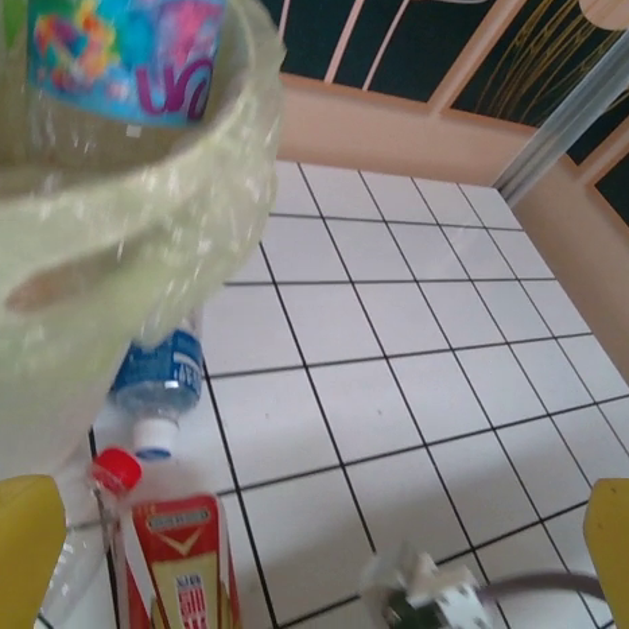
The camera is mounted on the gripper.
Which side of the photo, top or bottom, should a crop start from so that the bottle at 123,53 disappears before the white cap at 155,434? top
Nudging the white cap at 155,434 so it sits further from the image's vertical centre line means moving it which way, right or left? left
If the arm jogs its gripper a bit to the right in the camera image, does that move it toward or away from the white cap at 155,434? away from
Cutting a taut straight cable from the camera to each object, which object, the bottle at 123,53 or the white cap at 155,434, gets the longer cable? the white cap
